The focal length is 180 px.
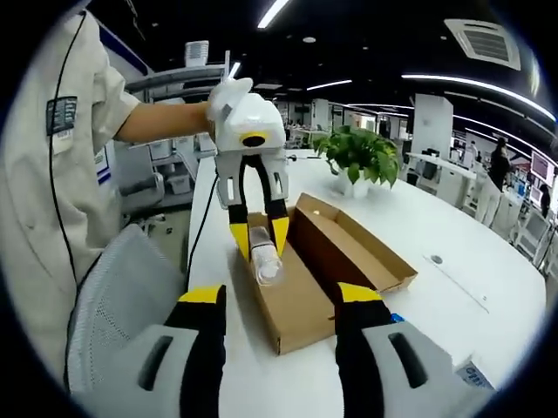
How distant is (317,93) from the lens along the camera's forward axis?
5715 mm

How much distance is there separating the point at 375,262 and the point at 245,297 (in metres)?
0.28

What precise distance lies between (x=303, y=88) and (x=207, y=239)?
6.65 metres

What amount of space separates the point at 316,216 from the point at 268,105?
350mm

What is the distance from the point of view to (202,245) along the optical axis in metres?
0.45

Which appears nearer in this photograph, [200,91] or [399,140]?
[200,91]

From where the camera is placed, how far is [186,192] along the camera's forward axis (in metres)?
2.30

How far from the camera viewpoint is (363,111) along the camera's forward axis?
5385mm

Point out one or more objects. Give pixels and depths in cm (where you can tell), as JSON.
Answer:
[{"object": "white table", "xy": [454, 287]}, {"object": "open shoe box", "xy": [315, 279], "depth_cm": 34.8}]

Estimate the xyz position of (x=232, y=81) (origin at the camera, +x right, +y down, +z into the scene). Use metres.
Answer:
(-0.047, -0.124, 0.148)

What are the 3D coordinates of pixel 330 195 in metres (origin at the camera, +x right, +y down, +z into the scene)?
(0.209, -0.042, 0.748)

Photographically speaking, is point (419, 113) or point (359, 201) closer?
point (359, 201)

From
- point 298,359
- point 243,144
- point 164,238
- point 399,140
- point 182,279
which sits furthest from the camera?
point 399,140

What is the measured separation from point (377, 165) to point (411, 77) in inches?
172.94

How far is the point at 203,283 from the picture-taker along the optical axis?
0.33m

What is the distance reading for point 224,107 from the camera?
0.509 feet

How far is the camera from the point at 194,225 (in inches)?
20.71

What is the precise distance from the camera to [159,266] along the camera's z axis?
0.29m
